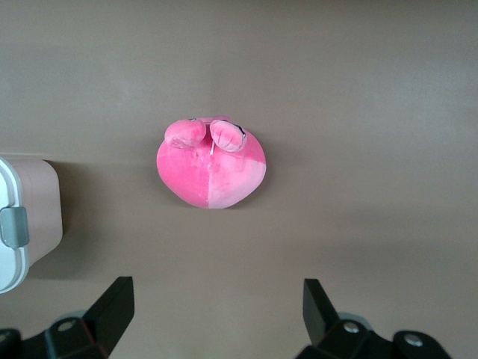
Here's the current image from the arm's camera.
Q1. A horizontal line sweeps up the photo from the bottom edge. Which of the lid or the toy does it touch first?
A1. the lid

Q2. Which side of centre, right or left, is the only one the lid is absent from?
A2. right

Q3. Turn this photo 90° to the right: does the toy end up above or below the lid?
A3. below

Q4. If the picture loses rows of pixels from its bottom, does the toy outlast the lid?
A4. yes

